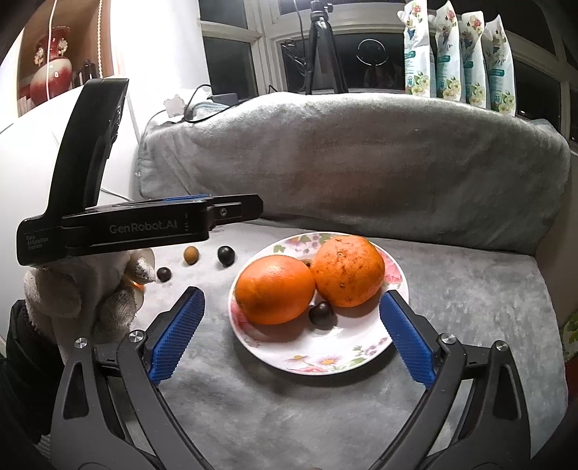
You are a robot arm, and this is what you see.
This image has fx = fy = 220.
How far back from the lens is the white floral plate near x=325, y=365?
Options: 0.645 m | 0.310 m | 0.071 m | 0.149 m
0.149 m
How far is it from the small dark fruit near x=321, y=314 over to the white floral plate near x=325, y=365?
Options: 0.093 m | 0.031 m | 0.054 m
0.054 m
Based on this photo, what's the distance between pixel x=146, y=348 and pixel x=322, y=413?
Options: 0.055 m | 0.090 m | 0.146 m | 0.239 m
0.146 m
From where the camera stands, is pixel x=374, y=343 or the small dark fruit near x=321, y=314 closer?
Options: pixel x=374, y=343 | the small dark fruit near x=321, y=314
pixel x=374, y=343
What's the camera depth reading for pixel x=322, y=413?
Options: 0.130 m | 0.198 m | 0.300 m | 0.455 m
0.130 m
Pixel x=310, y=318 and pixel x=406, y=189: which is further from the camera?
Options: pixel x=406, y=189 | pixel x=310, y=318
pixel x=406, y=189
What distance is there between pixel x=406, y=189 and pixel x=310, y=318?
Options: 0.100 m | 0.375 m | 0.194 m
0.194 m
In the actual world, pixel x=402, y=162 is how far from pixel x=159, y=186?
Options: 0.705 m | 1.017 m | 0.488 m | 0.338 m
0.488 m
